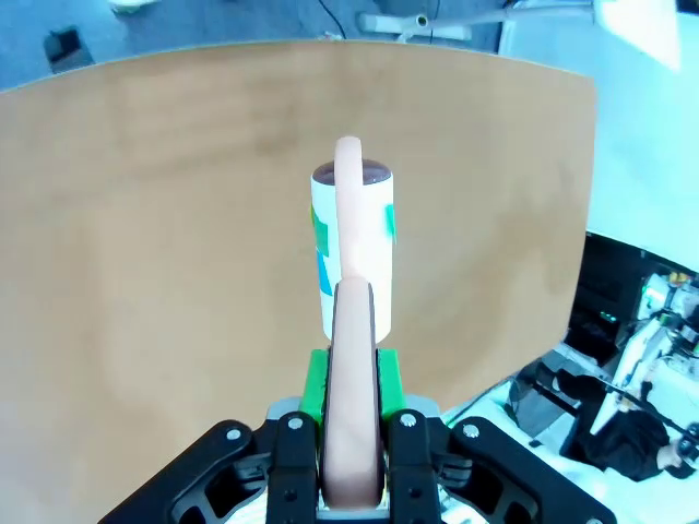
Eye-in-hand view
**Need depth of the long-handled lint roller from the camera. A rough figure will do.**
154 mm.

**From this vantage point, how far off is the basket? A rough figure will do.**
Not in frame.

